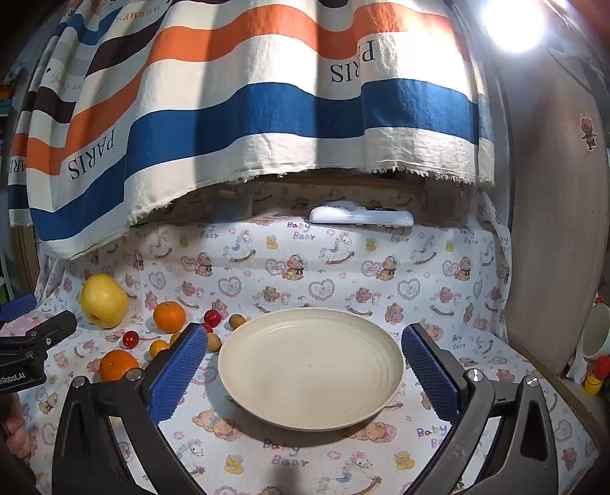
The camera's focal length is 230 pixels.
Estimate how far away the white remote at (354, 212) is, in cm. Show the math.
Physical size ≈ 13.5 cm
Edges: (311, 211), (412, 215)
Size in the image = √((412 - 311)² + (215 - 211)²) = 101 px
Depth = focal length · physical size / size in the image = 230 · 13.5 / 101 = 30.7 cm
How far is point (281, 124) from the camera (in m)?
0.229
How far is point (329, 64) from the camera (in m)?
0.272
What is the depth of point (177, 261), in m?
0.318
